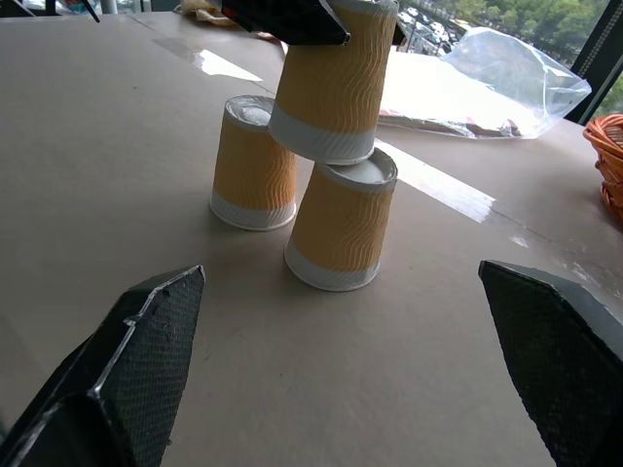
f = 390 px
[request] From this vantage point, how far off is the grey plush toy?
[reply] This image doesn't seem to have a grey plush toy in it.
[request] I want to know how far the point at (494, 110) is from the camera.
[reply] Its depth is about 22.3 inches.
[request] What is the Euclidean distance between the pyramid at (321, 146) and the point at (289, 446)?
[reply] I'd say 6.0 inches.
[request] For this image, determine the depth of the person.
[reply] I don't see the person anywhere in the frame.
